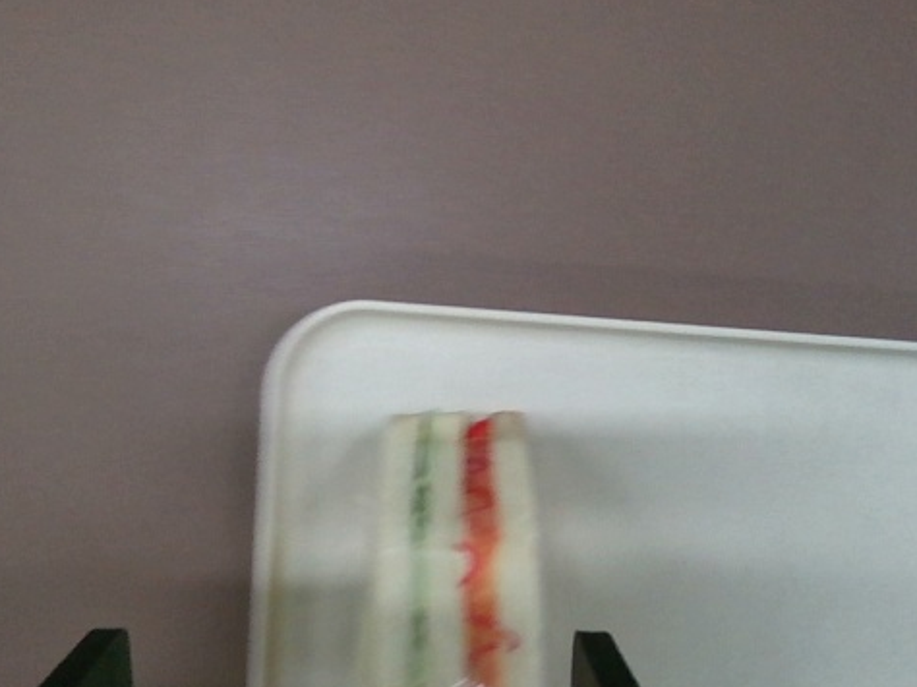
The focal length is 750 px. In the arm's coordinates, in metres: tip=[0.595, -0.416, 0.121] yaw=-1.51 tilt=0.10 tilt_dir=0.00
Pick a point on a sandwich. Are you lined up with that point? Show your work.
Sandwich: pixel (447, 645)
Where the gripper would land: (370, 563)
Error right in the picture ~ 0.022 m
Error up in the picture ~ -0.017 m
Picture right, in the arm's axes = (cos(yaw), sin(yaw)) = (cos(-1.51), sin(-1.51)) = (0.061, -0.998)
Picture up, in the arm's axes = (-sin(yaw), cos(yaw)) = (0.998, 0.061)
Move = error right * picture right + error up * picture up = 0.022 * (0.061, -0.998) + (-0.017) * (0.998, 0.061) = (-0.016, -0.023) m
Target = tip + move = (0.595, -0.416) + (-0.016, -0.023) = (0.579, -0.439) m
Length of the move = sqrt((-0.016)**2 + (-0.023)**2) = 0.028 m
Lined up (within 0.02 m)? 0.028 >= 0.02, so no
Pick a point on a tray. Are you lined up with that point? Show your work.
Tray: pixel (796, 529)
Where the gripper would land: (370, 563)
Error right in the picture ~ 0.159 m
Error up in the picture ~ -0.007 m, after correcting for the viewing angle (in raw pixels, the point is above the landing spot)
Picture right, in the arm's axes = (cos(yaw), sin(yaw)) = (cos(-1.51), sin(-1.51)) = (0.061, -0.998)
Picture up, in the arm's axes = (-sin(yaw), cos(yaw)) = (0.998, 0.061)
Move = error right * picture right + error up * picture up = 0.159 * (0.061, -0.998) + (-0.007) * (0.998, 0.061) = (0.003, -0.159) m
Target = tip + move = (0.595, -0.416) + (0.003, -0.159) = (0.598, -0.575) m
Length of the move = sqrt(0.003**2 + (-0.159)**2) = 0.159 m
Lined up (within 0.02 m)? 0.159 >= 0.02, so no
